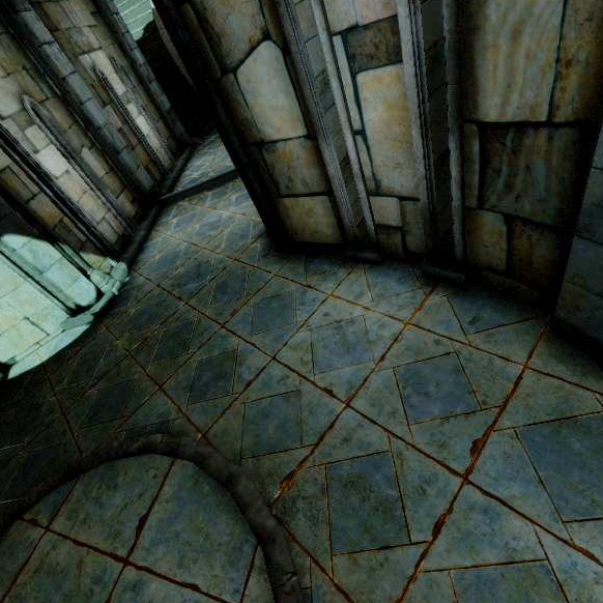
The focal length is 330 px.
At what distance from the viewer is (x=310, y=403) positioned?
279 cm

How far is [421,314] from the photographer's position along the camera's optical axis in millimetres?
3033

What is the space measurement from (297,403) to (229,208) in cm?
447

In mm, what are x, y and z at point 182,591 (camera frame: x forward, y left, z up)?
(2146, 784, -1915)

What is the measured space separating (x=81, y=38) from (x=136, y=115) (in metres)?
1.59

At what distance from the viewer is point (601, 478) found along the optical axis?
184 centimetres

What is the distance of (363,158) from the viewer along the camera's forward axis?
2.95 meters

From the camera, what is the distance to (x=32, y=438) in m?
3.70

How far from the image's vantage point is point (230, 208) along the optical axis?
621 cm

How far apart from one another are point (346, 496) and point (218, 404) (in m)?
1.47

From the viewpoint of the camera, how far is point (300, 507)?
2257mm

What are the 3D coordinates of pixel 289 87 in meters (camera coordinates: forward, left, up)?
(2.84, 0.10, 1.81)

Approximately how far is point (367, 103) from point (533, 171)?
4.19ft

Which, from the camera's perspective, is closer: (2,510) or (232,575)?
(232,575)

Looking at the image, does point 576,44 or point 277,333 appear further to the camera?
point 277,333

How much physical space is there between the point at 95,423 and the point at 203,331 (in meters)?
1.47

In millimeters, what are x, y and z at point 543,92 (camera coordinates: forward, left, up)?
(1772, -1269, 1094)

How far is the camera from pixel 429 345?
9.13ft

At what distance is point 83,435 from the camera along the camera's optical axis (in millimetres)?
3457

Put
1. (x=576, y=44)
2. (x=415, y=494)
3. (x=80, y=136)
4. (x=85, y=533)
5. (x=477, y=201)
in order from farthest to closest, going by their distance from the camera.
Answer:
1. (x=80, y=136)
2. (x=85, y=533)
3. (x=477, y=201)
4. (x=415, y=494)
5. (x=576, y=44)

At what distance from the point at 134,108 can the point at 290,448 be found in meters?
9.00

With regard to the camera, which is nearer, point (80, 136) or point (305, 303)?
point (305, 303)

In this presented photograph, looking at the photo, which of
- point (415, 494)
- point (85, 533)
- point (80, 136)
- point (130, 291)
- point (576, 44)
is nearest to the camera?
point (576, 44)
